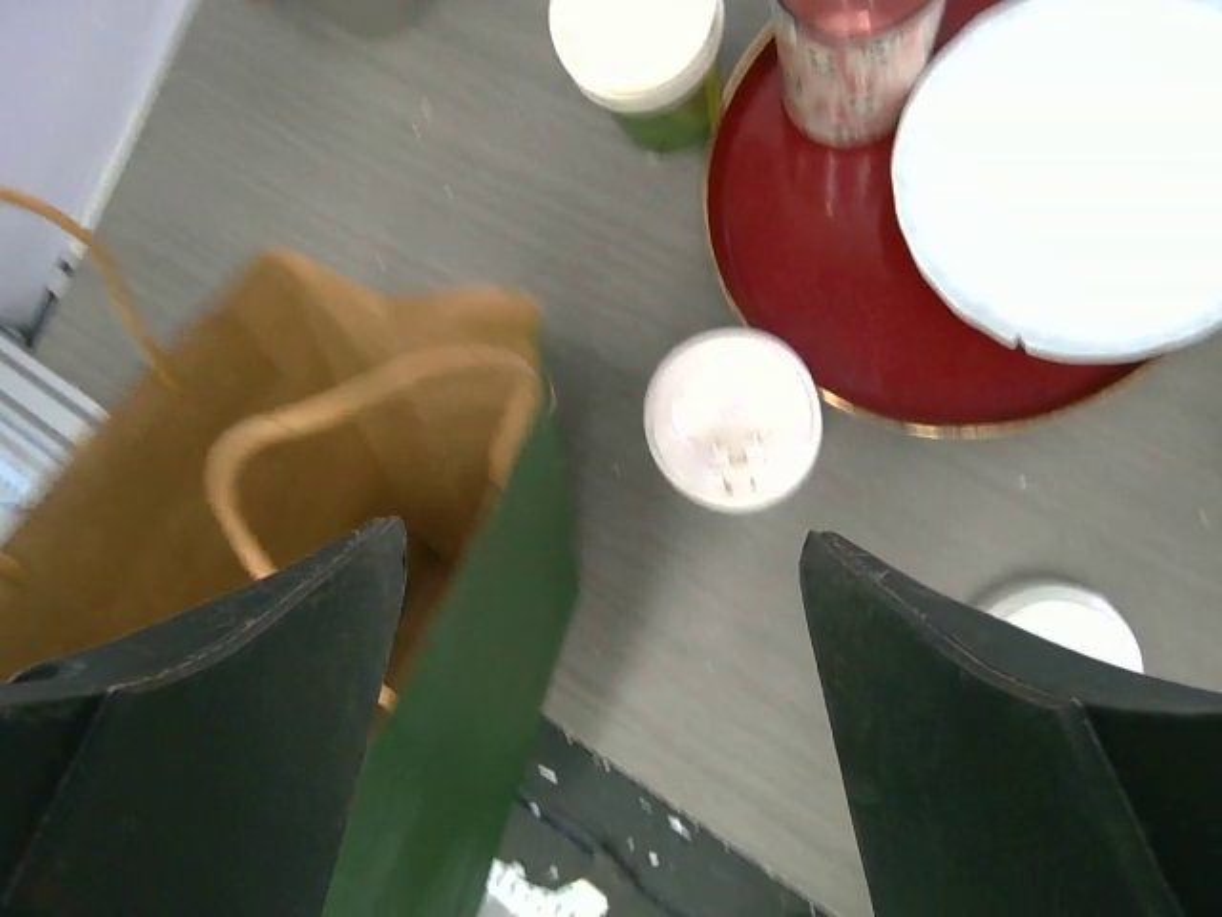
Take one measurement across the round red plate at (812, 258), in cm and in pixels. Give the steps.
Physical size ≈ 25.6 cm
Edges: (716, 140), (1026, 421)
Size in the image = sqrt((1026 - 716)^2 + (421 - 140)^2) = 418 px
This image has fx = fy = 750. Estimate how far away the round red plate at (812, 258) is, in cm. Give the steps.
Distance from the camera = focal length * physical size / size in the image = 750 * 25.6 / 418 = 45.9 cm
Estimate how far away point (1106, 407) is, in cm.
43.3
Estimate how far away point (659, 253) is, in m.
0.504
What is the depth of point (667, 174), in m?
0.504
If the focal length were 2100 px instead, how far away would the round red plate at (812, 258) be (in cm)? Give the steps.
Distance from the camera = focal length * physical size / size in the image = 2100 * 25.6 / 418 = 128.6 cm
